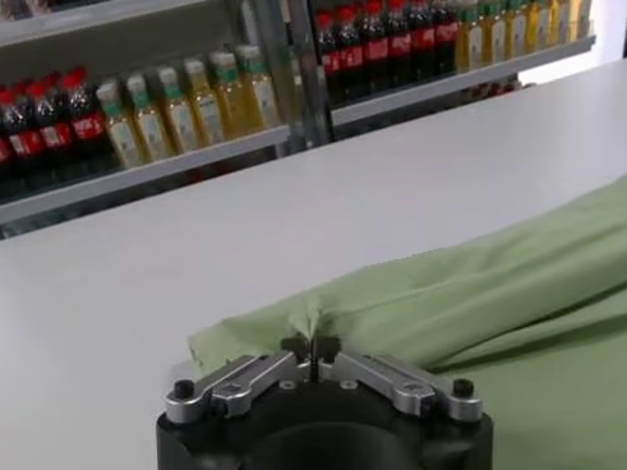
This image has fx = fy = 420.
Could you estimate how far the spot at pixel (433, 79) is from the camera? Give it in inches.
~48 inches

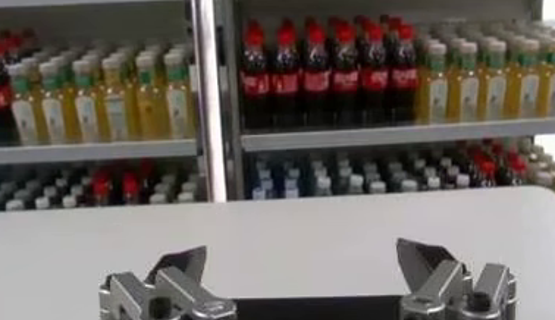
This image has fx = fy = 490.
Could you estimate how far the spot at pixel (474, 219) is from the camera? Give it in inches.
~22 inches

